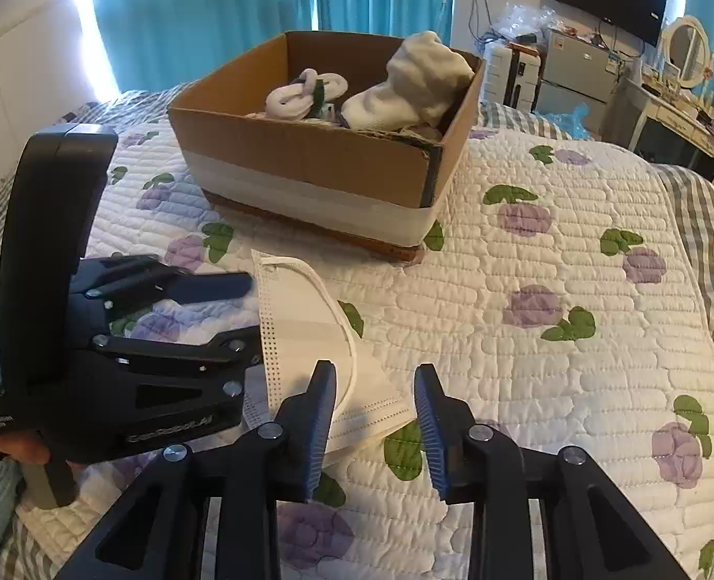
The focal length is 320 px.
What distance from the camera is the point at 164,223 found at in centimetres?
27.3

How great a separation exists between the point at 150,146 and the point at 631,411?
1.918ft

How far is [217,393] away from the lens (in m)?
0.104

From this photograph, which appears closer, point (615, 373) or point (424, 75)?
point (615, 373)

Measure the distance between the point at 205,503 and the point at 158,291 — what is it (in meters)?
0.128

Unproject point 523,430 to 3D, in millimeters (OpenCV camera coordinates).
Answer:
(90, 78, 145)

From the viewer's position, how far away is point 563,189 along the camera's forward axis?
24.6 centimetres

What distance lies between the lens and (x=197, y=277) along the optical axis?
17.1 cm

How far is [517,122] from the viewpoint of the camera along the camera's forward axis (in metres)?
0.352

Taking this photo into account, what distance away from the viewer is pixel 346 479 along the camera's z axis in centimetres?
15.3

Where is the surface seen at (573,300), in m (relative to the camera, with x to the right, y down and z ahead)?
(0.157, 0.008, 0.194)

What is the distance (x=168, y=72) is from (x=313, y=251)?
1322mm

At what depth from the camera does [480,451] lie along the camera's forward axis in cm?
6.9

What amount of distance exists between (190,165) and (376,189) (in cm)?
17.1

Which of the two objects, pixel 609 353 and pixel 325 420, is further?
pixel 609 353

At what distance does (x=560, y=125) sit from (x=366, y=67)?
1.295 meters

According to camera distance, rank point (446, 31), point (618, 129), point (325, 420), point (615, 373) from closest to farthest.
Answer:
point (325, 420), point (615, 373), point (618, 129), point (446, 31)

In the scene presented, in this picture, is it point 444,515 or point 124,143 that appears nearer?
point 444,515

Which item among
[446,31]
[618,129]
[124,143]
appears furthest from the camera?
[446,31]

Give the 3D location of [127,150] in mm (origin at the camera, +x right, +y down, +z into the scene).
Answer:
(-359, -213, 365)

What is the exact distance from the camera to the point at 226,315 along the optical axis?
214mm

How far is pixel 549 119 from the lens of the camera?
1.111 metres
